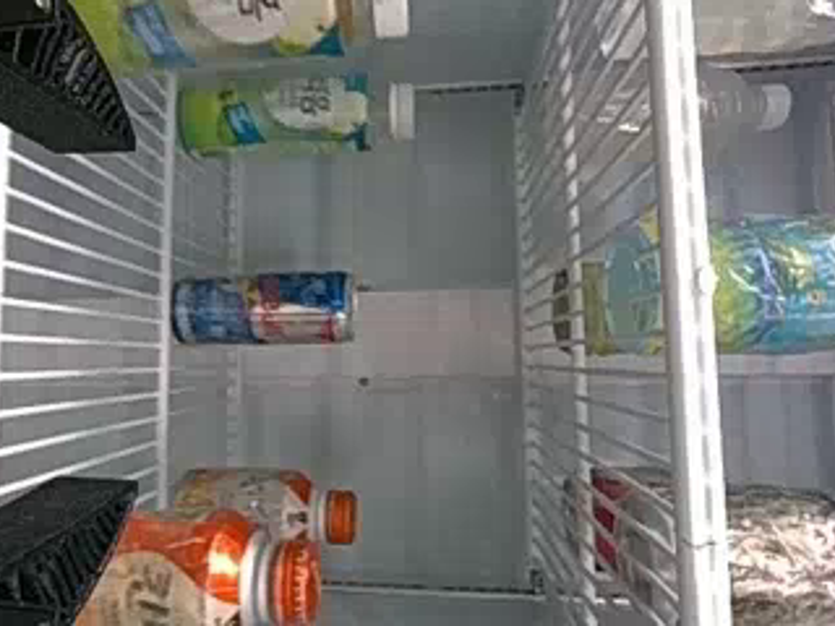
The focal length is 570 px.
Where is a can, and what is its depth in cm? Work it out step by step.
Pixel: (270, 309)
Endpoints: (173, 307), (353, 307)
Apparent size = 353 − 173 = 180 px
Actual size ≈ 13.0 cm
Distance from the camera = focal length × actual size / apparent size = 570 × 13.0 / 180 = 41.2 cm
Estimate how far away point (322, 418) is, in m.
0.562
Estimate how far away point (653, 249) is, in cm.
24.8
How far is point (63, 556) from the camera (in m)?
0.133
